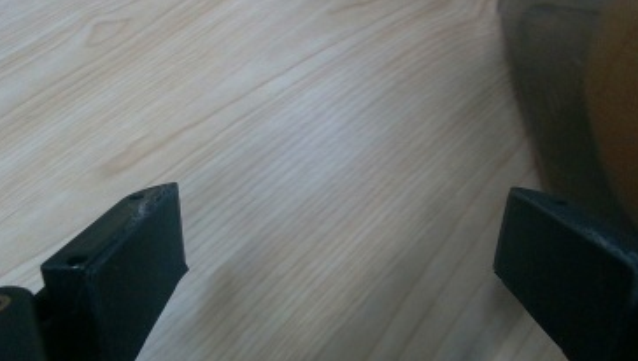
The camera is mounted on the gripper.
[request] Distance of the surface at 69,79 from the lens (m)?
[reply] I'd say 0.146 metres.
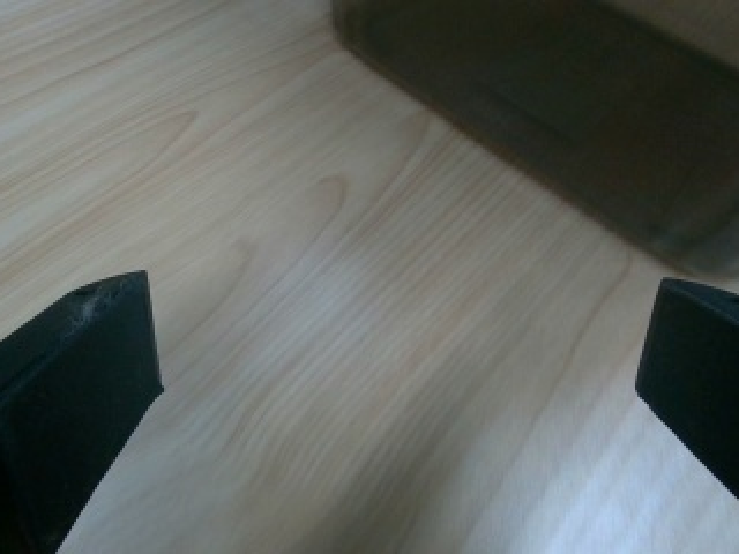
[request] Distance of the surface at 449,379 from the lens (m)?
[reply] I'd say 0.148 metres.
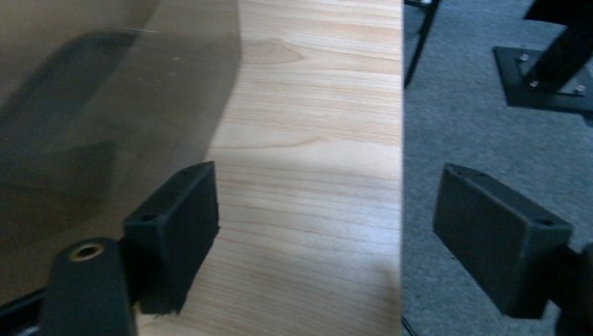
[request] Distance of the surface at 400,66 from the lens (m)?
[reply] I'd say 0.186 metres.
